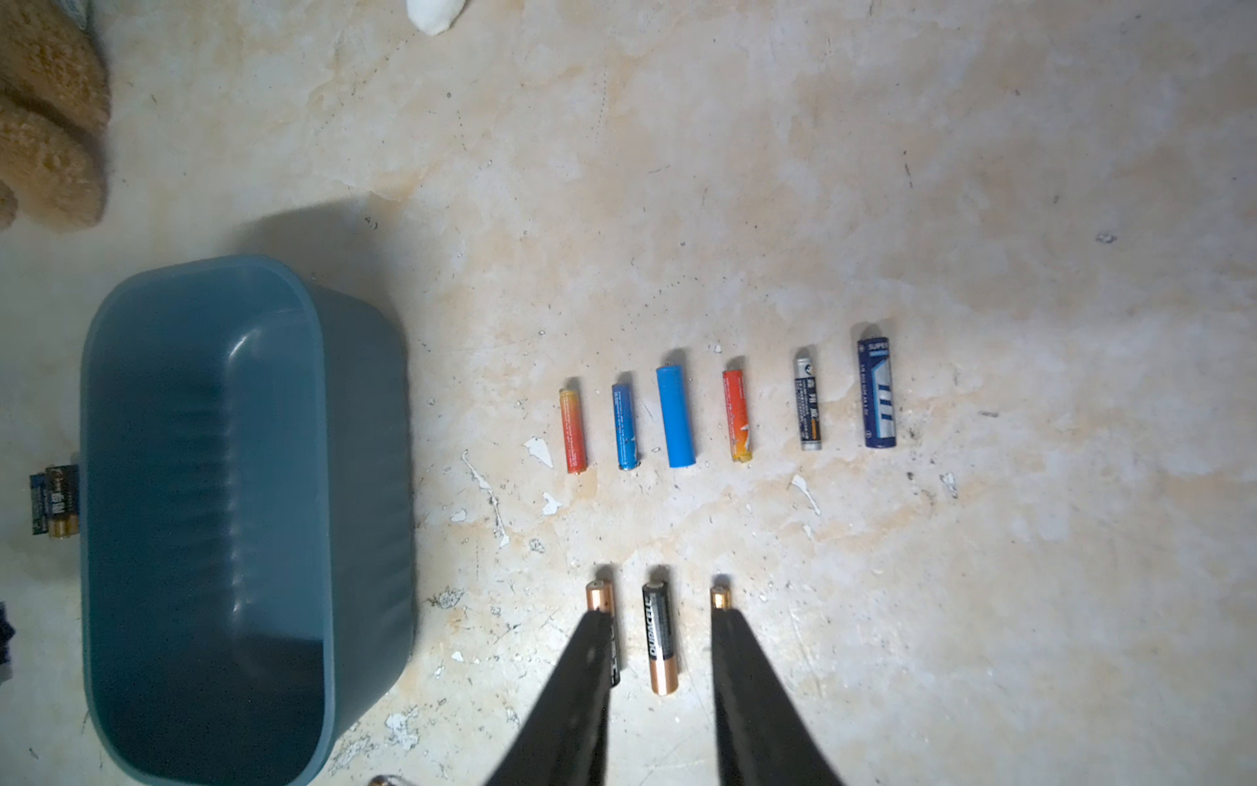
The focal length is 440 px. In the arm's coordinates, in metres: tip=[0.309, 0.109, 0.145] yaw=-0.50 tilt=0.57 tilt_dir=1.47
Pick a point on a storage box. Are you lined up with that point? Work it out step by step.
Storage box: pixel (225, 517)
Where the gripper would land: (706, 507)
Error right in the image ≈ -0.308 m
Error up in the image ≈ -0.020 m
Image right, in the arm's axes = (cos(yaw), sin(yaw)) = (cos(-0.50), sin(-0.50)) = (0.878, -0.479)
Image up, in the arm's axes = (-sin(yaw), cos(yaw)) = (0.479, 0.878)
Move = error right · image right + error up · image up = -0.308 · (0.878, -0.479) + (-0.020) · (0.479, 0.878) = (-0.280, 0.130) m
Target = tip + move = (0.309, 0.109) + (-0.280, 0.130) = (0.029, 0.239) m
Distance to move = √((-0.280)² + 0.130²) = 0.309 m
Lined up (within 0.02 m)? 0.309 ≥ 0.02, so no
